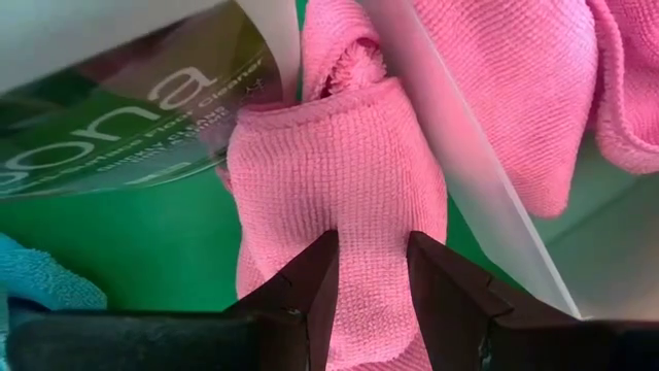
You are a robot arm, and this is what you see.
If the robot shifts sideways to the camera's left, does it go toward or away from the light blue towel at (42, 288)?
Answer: toward
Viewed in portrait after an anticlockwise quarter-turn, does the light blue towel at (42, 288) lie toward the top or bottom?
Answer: bottom
